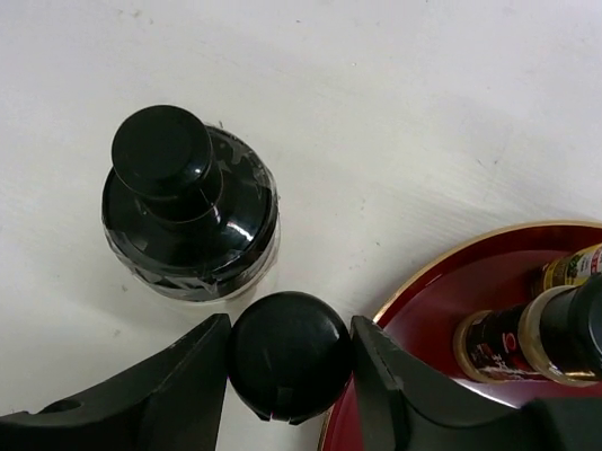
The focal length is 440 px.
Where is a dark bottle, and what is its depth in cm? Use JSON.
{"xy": [191, 196], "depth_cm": 11.6}
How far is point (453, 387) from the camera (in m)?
0.084
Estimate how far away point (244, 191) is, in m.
0.140
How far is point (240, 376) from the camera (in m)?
0.137
